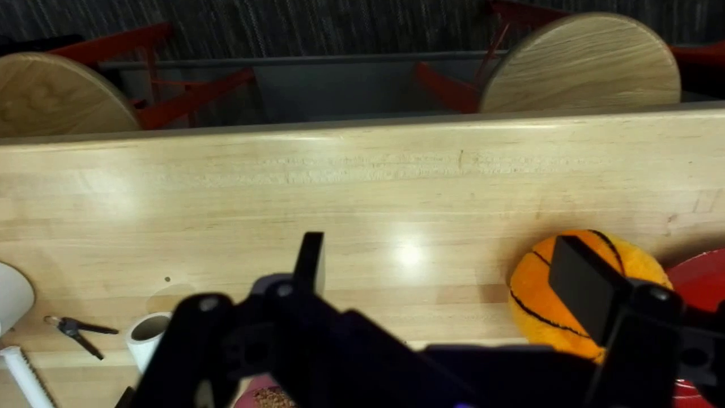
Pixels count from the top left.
Question: pixel column 664, row 266 further than 300 mm from cam
Answer: Yes

Question: distance from camera to pixel column 421, row 289?
Answer: 473 mm

Question: For this image, determine the depth of pixel column 613, row 89.
Answer: 729 mm

Question: farther from camera: pixel column 434, row 124 than pixel column 21, row 25?
Answer: No

Question: Along the viewing direction, how far away is pixel column 170, row 131?
Answer: 419 mm

Question: How far does the camera sit from pixel column 465, row 127?
Answer: 401 mm

Question: Estimate the distance that separates pixel column 421, row 289 and pixel column 465, row 127.
Answer: 189 mm

